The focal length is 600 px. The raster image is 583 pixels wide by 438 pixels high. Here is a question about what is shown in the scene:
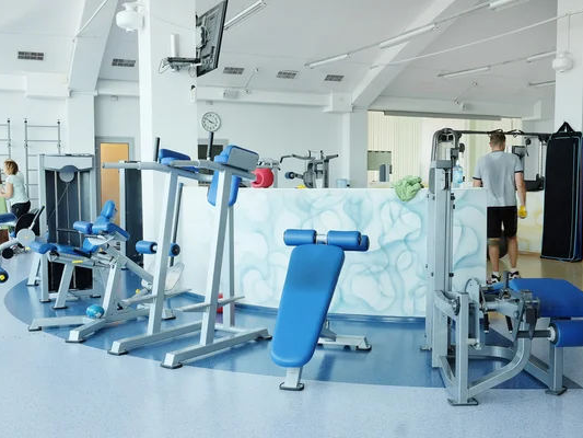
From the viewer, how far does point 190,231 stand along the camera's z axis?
230 inches

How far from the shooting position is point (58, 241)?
604 centimetres

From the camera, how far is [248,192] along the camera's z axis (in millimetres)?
5205

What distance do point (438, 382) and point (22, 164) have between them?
9.60 meters

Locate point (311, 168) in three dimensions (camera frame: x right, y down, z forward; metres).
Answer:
(0.25, -0.65, 7.68)

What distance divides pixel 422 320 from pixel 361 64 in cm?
868

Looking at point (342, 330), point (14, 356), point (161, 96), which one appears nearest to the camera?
point (14, 356)

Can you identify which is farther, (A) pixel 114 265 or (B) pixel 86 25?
(B) pixel 86 25

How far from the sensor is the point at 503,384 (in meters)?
3.30

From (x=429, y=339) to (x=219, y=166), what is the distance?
1770 millimetres

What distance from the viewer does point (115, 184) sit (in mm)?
11586

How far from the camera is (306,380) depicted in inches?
133

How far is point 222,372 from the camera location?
3.52 metres

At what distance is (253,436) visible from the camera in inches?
103

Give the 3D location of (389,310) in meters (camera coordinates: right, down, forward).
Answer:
(0.78, 0.73, 4.77)

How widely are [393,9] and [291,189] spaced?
6.59 meters

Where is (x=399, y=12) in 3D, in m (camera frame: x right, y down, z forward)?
(1.90, -3.62, 10.52)

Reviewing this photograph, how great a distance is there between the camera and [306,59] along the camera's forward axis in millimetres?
11978

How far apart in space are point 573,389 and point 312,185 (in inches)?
194

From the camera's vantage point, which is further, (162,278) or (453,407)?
(162,278)

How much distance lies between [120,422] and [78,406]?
329 mm

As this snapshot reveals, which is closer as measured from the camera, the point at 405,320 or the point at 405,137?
the point at 405,320

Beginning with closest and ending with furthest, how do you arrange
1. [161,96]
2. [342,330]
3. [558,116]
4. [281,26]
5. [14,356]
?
1. [14,356]
2. [342,330]
3. [161,96]
4. [558,116]
5. [281,26]
